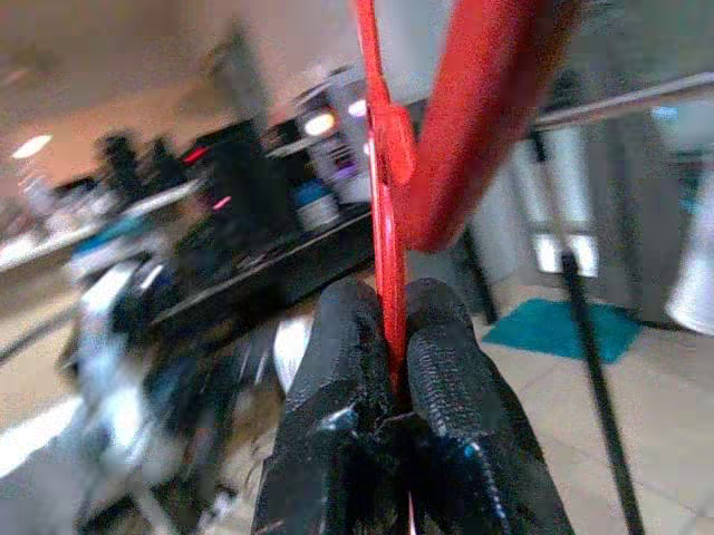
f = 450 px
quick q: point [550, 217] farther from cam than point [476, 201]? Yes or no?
Yes
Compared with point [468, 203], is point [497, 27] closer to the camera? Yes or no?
Yes
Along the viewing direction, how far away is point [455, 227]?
It's about 6.1 cm away.
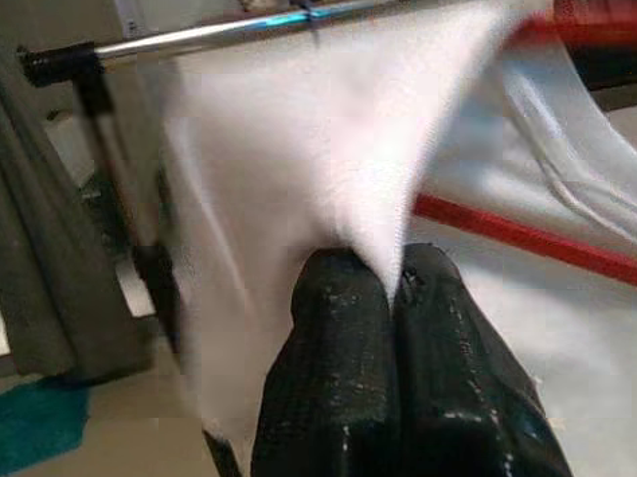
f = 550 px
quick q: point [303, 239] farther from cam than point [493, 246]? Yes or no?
No
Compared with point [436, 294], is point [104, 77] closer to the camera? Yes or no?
No
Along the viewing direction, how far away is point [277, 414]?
It's about 6.3 cm away.
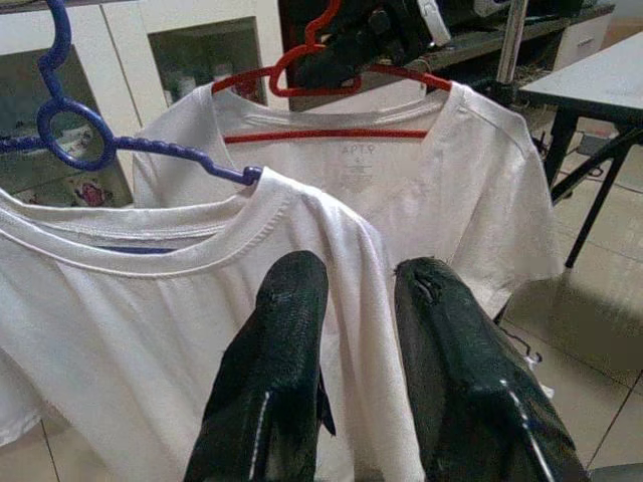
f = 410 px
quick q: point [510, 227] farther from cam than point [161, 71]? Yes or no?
No
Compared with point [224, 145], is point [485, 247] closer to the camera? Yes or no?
No
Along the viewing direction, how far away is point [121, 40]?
It's about 69.4 cm away.
